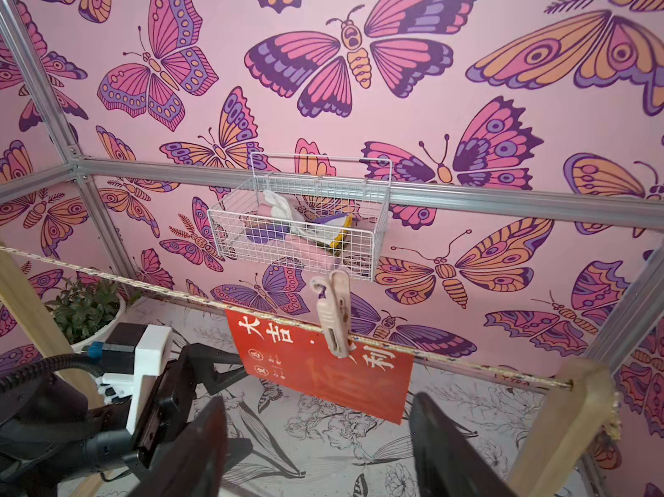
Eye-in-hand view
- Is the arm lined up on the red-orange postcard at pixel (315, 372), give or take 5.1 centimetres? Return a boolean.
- false
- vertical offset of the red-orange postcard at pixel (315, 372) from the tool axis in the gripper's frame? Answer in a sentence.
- The TCP, moving up or down in the gripper's own frame to center on the red-orange postcard at pixel (315, 372), needs to go 9.6 centimetres down.
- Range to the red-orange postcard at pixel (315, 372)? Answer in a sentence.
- The camera is 22.7 centimetres from the red-orange postcard at pixel (315, 372).
